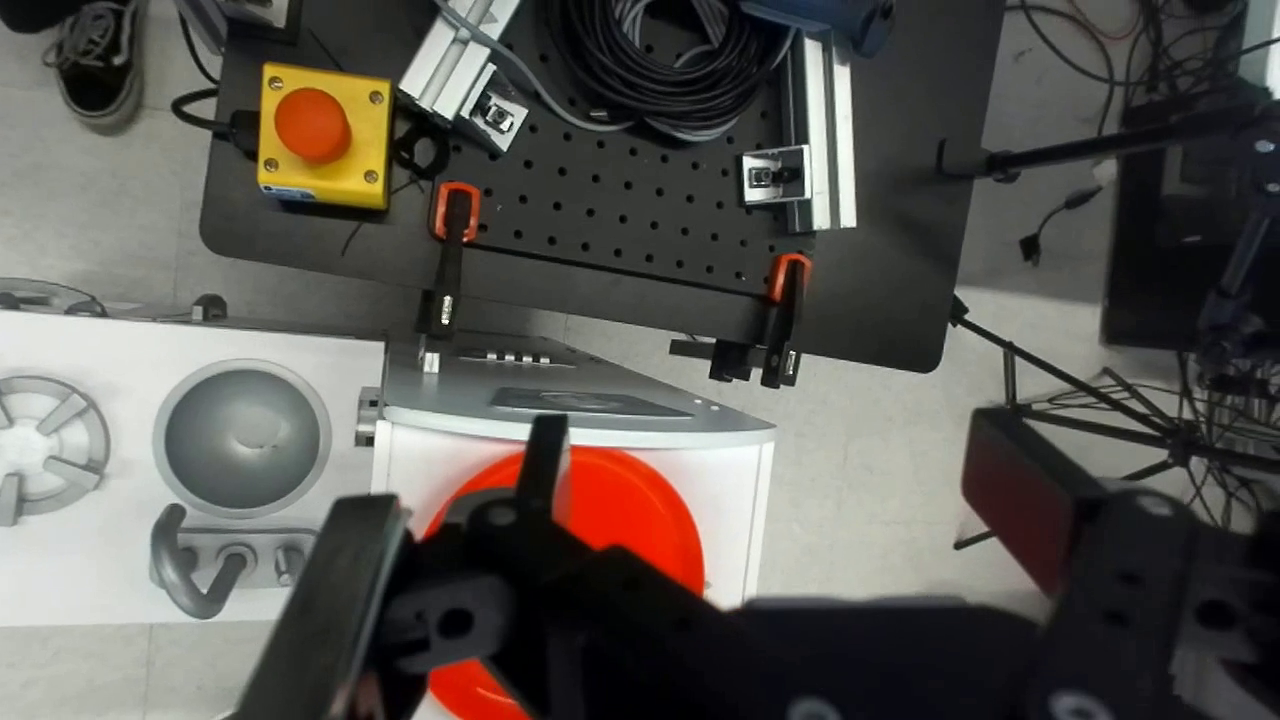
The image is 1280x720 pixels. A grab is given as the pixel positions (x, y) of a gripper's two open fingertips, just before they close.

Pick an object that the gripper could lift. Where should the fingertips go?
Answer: [[740, 334], [815, 312]]

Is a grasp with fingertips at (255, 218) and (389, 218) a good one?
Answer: No

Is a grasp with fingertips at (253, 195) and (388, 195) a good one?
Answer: No

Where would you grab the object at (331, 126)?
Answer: [[239, 115], [392, 142]]

